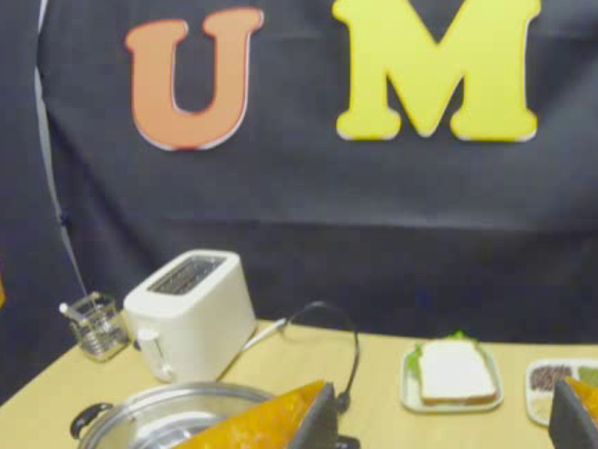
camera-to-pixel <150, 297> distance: 0.631 m
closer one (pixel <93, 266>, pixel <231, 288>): pixel <231, 288>
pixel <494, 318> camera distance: 0.790 m
